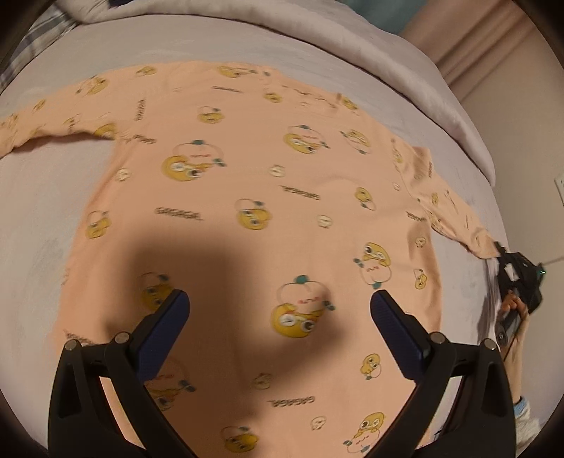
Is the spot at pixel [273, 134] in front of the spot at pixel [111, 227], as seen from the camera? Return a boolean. False
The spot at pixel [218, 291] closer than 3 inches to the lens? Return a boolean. False
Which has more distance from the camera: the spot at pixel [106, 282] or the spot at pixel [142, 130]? spot at pixel [142, 130]
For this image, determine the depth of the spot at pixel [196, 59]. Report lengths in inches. 8.2
